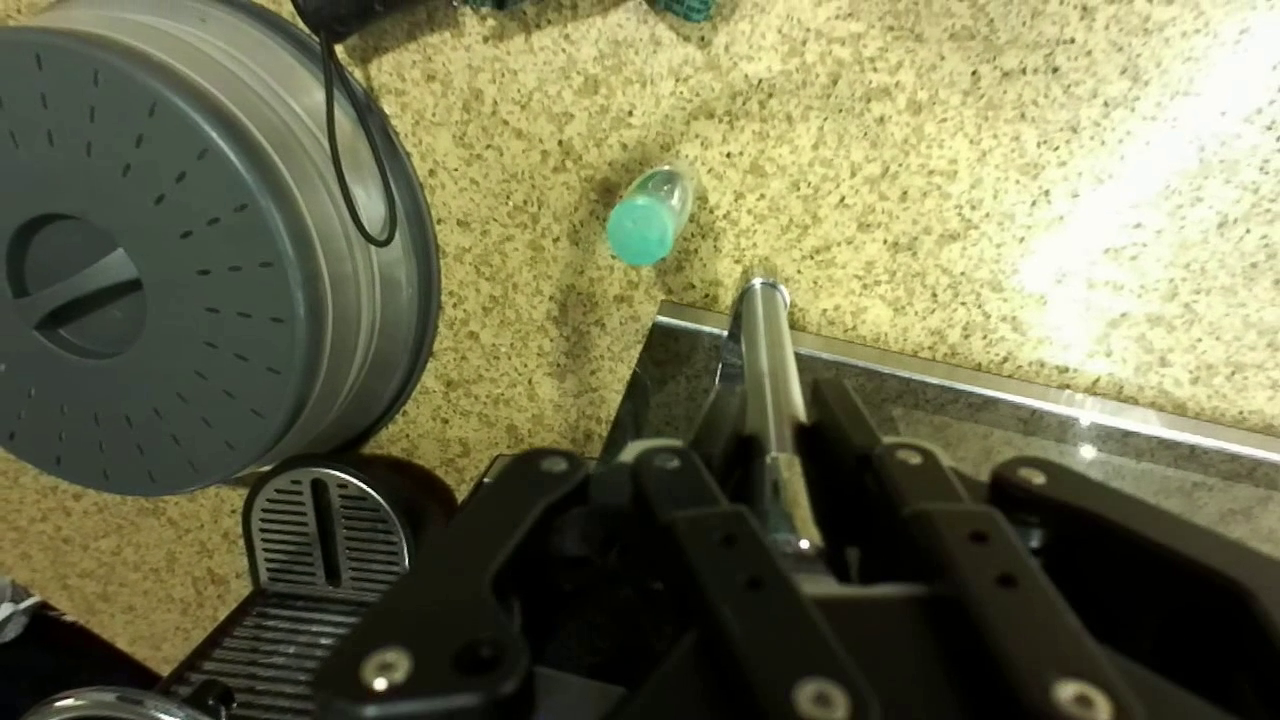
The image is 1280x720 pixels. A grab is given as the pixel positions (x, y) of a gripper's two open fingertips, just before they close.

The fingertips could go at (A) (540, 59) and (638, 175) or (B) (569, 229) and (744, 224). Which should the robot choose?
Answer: B

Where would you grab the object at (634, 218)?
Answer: [[609, 170], [703, 250]]

